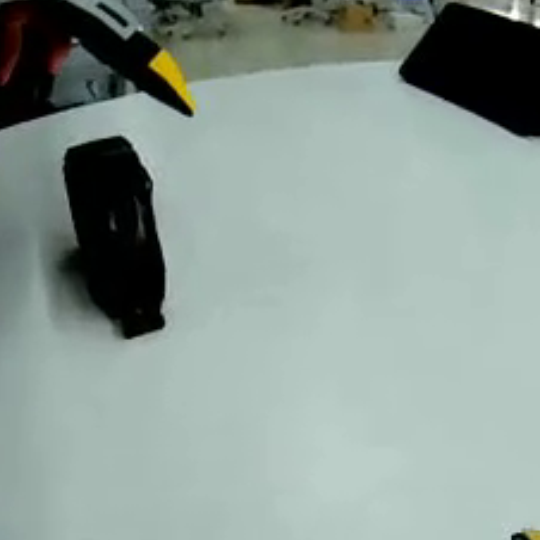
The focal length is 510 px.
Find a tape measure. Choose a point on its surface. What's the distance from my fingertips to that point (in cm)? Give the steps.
Where the fingertips would meet: at (234, 515), depth ~ 12.5 cm
Tape measure: at (113, 225), depth ~ 27.1 cm
Ahead = object depth - fingertip depth = 27.1 - 12.5 = 14.6 cm
Right of the fingertips ~ -6.2 cm
Down from the fingertips ~ -9.4 cm
Distance = sqrt(ahead**2 + right**2 + down**2) = sqrt(14.6**2 + (-6.2)**2 + (-9.4)**2) = 18.4 cm
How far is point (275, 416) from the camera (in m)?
0.23
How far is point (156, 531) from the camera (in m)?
0.19
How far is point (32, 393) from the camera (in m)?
0.25
